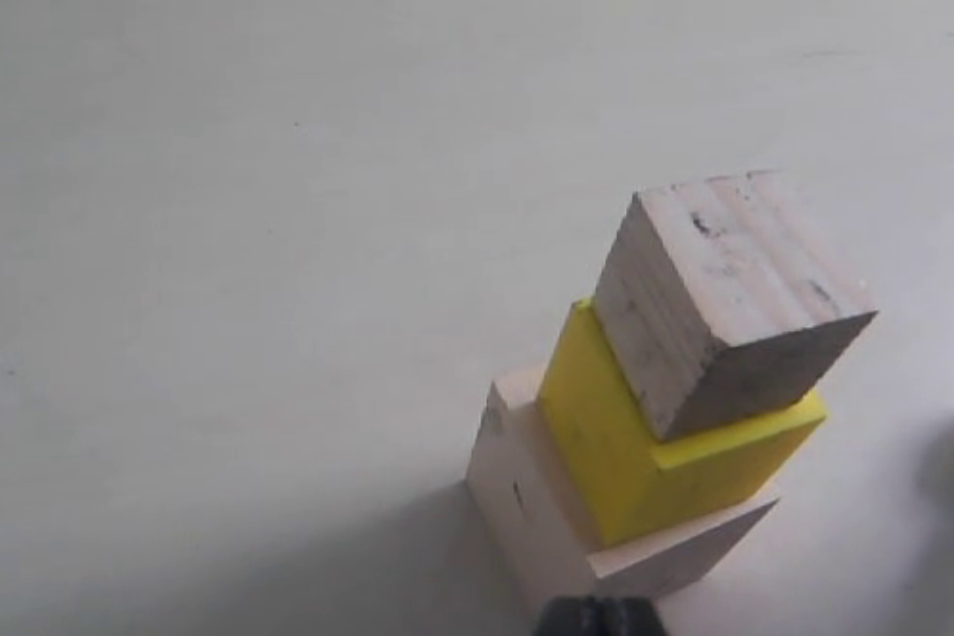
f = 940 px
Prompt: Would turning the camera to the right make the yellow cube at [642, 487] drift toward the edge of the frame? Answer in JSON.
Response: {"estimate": "no"}

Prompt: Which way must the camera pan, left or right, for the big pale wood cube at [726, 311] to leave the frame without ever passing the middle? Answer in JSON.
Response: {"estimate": "left"}

